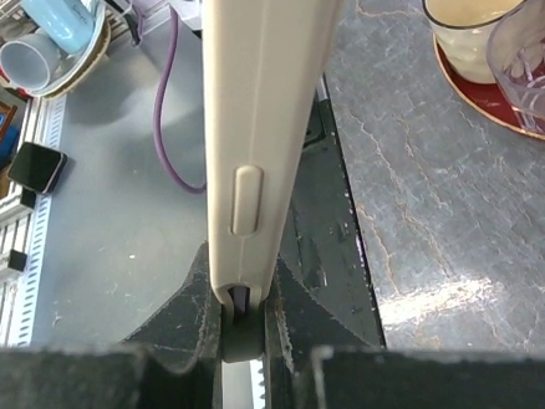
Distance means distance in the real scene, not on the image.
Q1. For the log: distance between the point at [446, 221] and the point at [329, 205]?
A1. about 11.3 centimetres

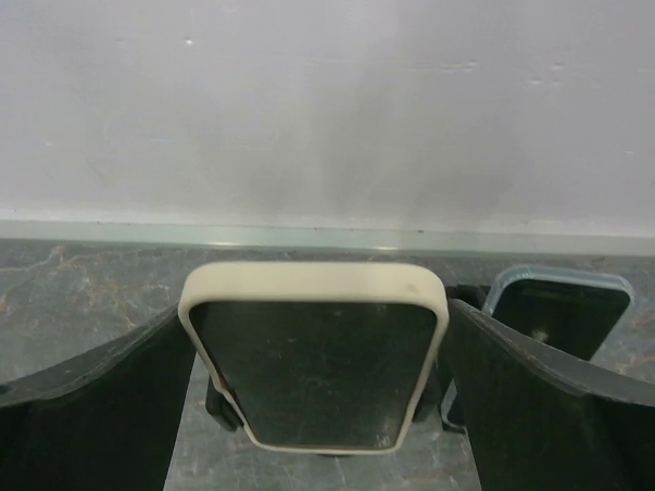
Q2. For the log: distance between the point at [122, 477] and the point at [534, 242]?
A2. about 42.8 centimetres

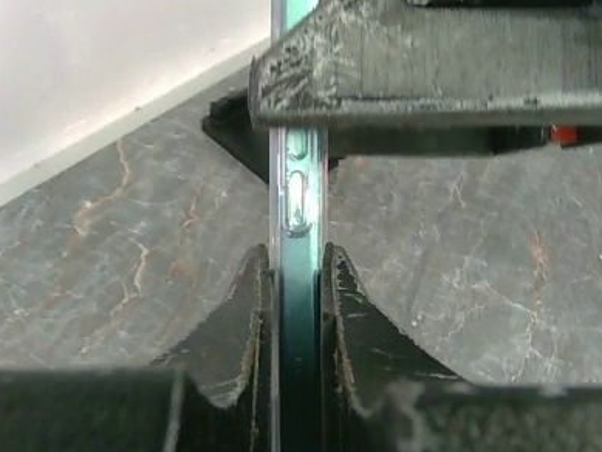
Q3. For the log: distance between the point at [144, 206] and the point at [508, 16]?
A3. about 39.9 centimetres

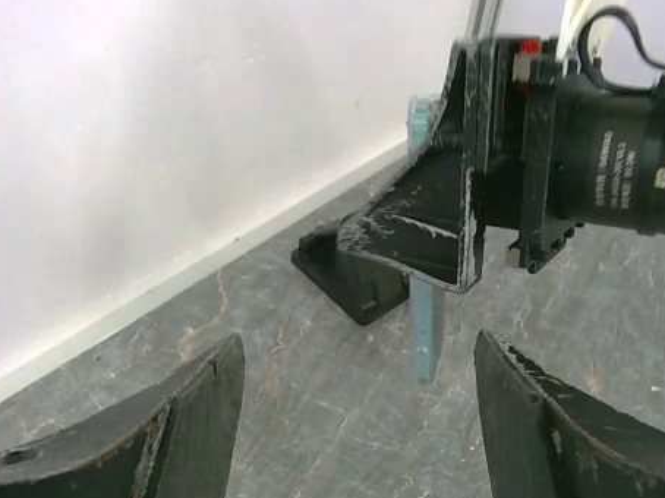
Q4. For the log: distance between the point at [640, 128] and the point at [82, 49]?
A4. about 36.1 centimetres

